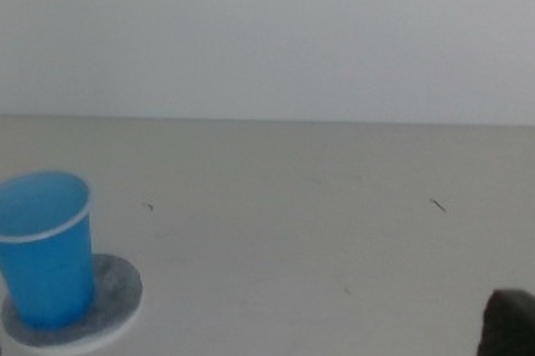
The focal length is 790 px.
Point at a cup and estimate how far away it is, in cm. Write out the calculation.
Position in the image: (30, 218)
Opposite edges: (28, 174), (37, 327)
Span in pixels = sqrt((37 - 28)**2 + (327 - 174)**2) = 153 px
Actual span ~ 9.1 cm
Distance = focal length * actual span / span in pixels = 790 * 9.1 / 153 = 47.0 cm
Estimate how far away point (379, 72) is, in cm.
63.8
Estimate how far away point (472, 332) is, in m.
0.446
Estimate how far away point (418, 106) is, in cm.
64.6
